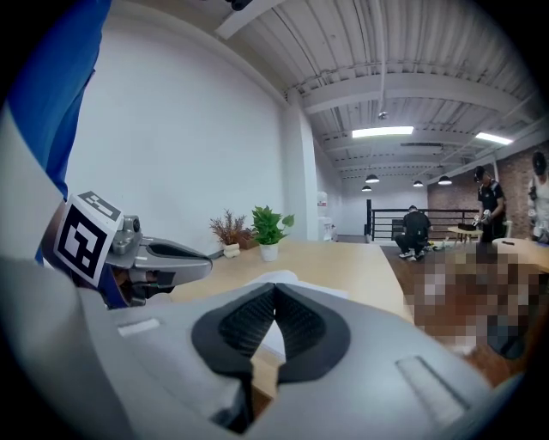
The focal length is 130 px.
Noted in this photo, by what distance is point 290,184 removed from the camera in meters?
1.66

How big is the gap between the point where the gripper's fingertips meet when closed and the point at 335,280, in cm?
43.1

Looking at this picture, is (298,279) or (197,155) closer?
(298,279)

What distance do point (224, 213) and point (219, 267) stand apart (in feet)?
1.44

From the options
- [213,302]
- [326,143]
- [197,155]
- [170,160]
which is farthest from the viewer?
[326,143]

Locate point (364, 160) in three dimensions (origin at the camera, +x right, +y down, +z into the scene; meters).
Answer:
(3.353, -2.250, 4.033)

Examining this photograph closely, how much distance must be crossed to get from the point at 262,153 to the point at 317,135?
8.516 ft

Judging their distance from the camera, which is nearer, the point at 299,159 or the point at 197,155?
the point at 197,155

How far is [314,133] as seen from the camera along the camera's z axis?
2782mm

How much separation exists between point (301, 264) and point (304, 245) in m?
0.35

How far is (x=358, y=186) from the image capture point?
4.81 metres

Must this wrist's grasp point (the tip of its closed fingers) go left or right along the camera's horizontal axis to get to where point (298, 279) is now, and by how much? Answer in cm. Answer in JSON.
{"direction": "right", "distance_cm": 9.4}

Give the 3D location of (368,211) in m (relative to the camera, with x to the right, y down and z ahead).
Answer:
(2.993, -0.263, 3.605)

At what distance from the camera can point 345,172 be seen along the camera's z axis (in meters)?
4.97

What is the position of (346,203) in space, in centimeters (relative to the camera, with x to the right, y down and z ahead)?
(302.5, -71.5, 506.1)

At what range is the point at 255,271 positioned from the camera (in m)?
0.55

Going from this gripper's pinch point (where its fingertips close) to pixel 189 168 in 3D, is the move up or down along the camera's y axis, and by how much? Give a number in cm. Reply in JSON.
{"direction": "up", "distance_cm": 37.0}

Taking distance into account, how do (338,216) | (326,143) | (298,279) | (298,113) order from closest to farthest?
(298,279) < (298,113) < (326,143) < (338,216)

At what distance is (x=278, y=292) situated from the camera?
0.314 feet

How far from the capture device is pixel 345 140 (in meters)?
2.96

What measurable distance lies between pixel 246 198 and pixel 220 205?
0.900ft

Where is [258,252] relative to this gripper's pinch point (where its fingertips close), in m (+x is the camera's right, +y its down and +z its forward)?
(-0.101, 0.158, 0.718)

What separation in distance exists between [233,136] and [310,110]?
159.6 centimetres

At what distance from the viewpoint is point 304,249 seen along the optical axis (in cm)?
83.8

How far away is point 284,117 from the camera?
1608 millimetres

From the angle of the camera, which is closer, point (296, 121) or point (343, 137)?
point (296, 121)

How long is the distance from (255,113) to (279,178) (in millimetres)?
784
